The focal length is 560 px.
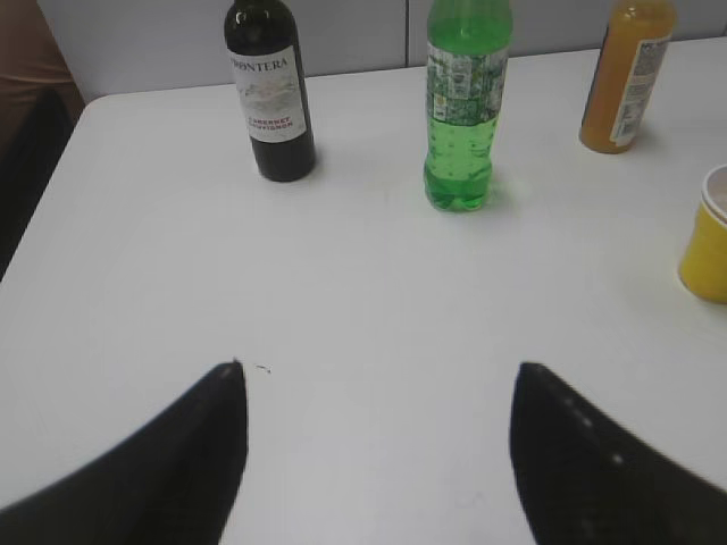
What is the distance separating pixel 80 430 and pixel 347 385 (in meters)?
0.169

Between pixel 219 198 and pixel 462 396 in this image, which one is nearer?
pixel 462 396

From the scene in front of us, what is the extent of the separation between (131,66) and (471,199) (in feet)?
1.391

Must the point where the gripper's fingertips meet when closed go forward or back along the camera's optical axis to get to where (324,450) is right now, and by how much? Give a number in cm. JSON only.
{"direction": "forward", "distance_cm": 22.0}

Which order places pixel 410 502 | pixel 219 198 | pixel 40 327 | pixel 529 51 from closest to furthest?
pixel 410 502, pixel 40 327, pixel 219 198, pixel 529 51

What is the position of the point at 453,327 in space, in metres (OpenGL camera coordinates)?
(0.062, -0.051, -0.401)

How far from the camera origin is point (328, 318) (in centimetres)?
41.0

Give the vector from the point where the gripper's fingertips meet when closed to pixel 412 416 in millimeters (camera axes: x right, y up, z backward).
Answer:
(27, -69, -234)

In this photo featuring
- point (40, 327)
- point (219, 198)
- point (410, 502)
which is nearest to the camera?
point (410, 502)

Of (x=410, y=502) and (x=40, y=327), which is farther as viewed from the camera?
(x=40, y=327)

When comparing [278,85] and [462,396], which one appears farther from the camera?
[278,85]

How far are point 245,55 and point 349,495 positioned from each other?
0.320 meters

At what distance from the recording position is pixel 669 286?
16.61 inches

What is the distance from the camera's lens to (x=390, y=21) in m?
0.631

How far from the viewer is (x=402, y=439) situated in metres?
0.343

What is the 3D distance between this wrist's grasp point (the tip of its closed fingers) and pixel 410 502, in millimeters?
227

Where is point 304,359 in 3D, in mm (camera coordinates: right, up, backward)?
(-43, -71, -385)

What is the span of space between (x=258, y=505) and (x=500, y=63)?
0.318 meters

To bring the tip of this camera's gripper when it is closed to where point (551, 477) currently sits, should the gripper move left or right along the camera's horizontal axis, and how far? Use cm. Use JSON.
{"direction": "right", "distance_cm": 3.0}

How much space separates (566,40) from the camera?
67.6cm

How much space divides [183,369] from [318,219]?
171mm

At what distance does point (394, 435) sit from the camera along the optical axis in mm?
346

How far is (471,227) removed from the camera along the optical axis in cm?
47.2

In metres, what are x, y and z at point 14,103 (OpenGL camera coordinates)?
(-0.406, 0.176, -0.646)

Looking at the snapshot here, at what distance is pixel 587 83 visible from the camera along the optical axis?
2.063 feet

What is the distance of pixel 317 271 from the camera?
0.442 m

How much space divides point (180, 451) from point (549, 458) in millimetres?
62
